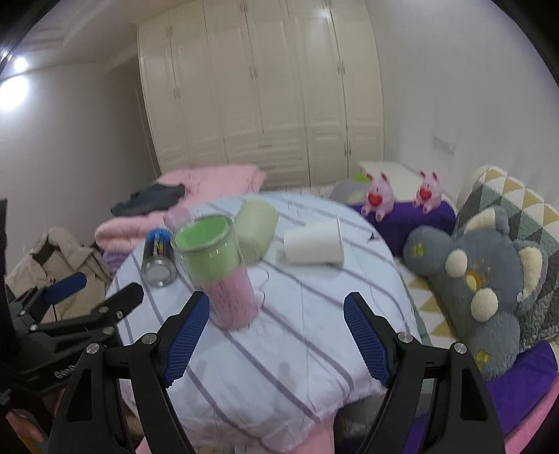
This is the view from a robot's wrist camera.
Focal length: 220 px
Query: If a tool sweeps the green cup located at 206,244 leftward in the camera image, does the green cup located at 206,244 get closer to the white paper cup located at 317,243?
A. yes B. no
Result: B
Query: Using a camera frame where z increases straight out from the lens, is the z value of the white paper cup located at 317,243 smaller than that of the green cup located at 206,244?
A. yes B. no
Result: B
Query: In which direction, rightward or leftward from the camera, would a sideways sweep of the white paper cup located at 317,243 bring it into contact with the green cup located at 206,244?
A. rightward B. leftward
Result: B
